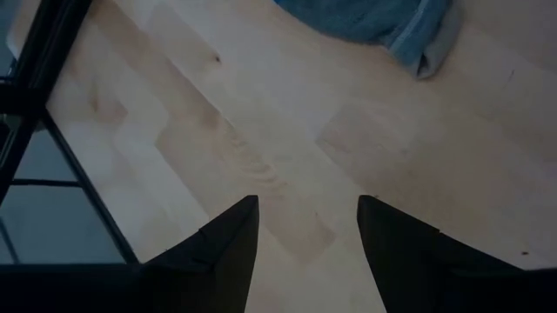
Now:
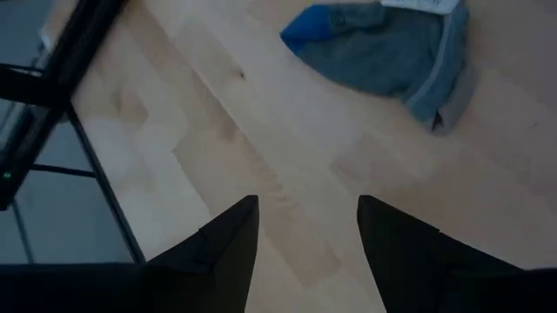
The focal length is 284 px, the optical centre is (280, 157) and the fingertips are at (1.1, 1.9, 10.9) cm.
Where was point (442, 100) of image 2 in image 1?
[428, 38]
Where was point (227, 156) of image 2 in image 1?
[210, 143]
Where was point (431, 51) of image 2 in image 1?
out of view
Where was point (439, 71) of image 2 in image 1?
[422, 11]
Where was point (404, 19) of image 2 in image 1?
out of view
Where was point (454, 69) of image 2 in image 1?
[440, 7]
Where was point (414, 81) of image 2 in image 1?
[399, 23]
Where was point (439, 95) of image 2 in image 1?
[424, 34]
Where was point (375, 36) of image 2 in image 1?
out of view
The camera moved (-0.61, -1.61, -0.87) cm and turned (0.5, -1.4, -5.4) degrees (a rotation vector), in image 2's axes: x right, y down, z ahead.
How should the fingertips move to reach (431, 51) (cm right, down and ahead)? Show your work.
In image 1: out of view, so can't triangulate
Estimated depth ~ 19.5 cm
Right of the camera ~ 10.5 cm
Down from the camera ~ -7.4 cm
Offset = (right, down, depth) - fingertips = (10.5, -7.4, 19.5) - (1.1, 1.9, 10.9) = (9.4, -9.3, 8.6) cm
Is that point where the fingertips would close? no
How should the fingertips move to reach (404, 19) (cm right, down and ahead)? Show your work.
In image 1: out of view, so can't triangulate
Estimated depth ~ 20.9 cm
Right of the camera ~ 9.2 cm
Down from the camera ~ -10.3 cm
Offset = (right, down, depth) - fingertips = (9.2, -10.3, 20.9) - (1.1, 1.9, 10.9) = (8.1, -12.2, 10.0) cm
Is that point where the fingertips would close? no
